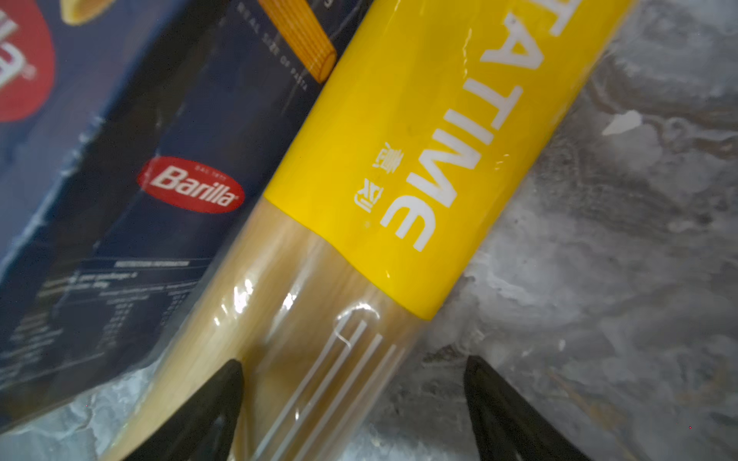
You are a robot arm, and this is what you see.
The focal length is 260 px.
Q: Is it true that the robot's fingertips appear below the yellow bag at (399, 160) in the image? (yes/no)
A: yes
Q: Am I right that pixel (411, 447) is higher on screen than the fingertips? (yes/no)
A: no
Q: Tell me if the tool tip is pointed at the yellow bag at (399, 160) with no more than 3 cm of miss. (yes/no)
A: no
